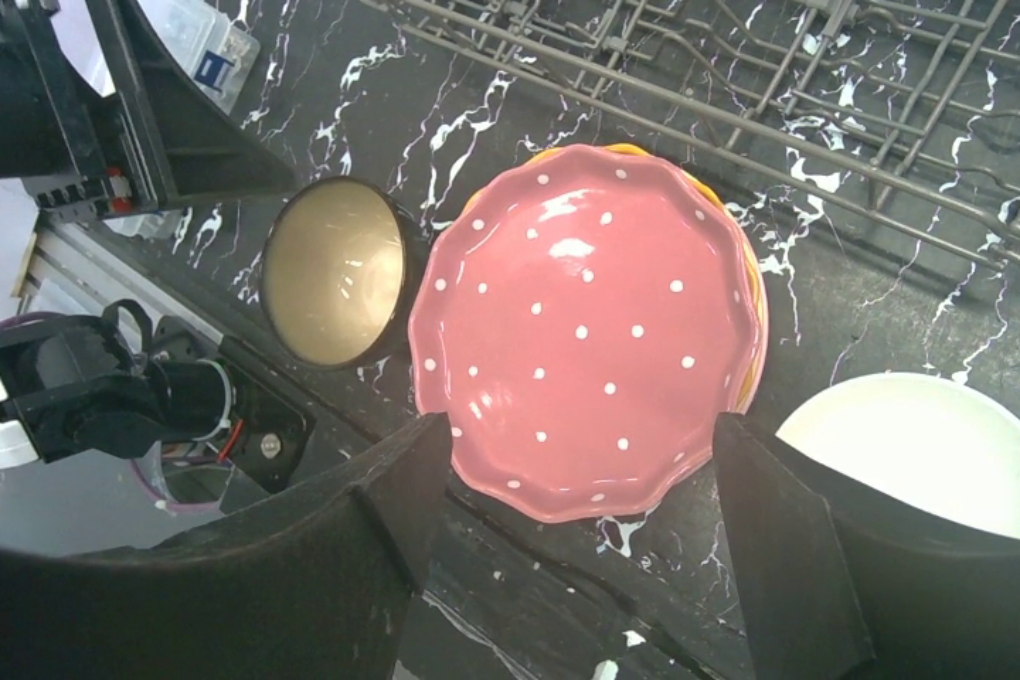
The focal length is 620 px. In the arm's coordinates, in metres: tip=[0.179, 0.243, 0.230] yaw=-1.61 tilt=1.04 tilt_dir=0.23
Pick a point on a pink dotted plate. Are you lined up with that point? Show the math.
Pink dotted plate: pixel (585, 332)
Spot straight below the gripper: (738, 417)
Error right in the image ~ -0.071 m
Error up in the image ~ 0.046 m
Image right, in the arm's axes = (cos(yaw), sin(yaw)) = (cos(-1.61), sin(-1.61)) = (-0.039, -0.999)
Image up, in the arm's axes = (-sin(yaw), cos(yaw)) = (0.999, -0.039)
Move = error right * image right + error up * image up = -0.071 * (-0.039, -0.999) + 0.046 * (0.999, -0.039) = (0.049, 0.069) m
Target = tip + move = (0.179, 0.243) + (0.049, 0.069) = (0.228, 0.312) m
Distance to move = sqrt(0.049**2 + 0.069**2) = 0.085 m
Lined up (within 0.02 m)? 0.085 >= 0.02, so no
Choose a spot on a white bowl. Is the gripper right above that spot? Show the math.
White bowl: pixel (907, 431)
Spot straight below the gripper: (738, 417)
Error right in the image ~ 0.081 m
Error up in the image ~ -0.006 m
Image right, in the arm's axes = (cos(yaw), sin(yaw)) = (cos(-1.61), sin(-1.61)) = (-0.039, -0.999)
Image up, in the arm's axes = (-sin(yaw), cos(yaw)) = (0.999, -0.039)
Move = error right * image right + error up * image up = 0.081 * (-0.039, -0.999) + (-0.006) * (0.999, -0.039) = (-0.009, -0.081) m
Target = tip + move = (0.179, 0.243) + (-0.009, -0.081) = (0.170, 0.162) m
Distance to move = sqrt((-0.009)**2 + (-0.081)**2) = 0.081 m
Lined up (within 0.02 m)? 0.081 >= 0.02, so no
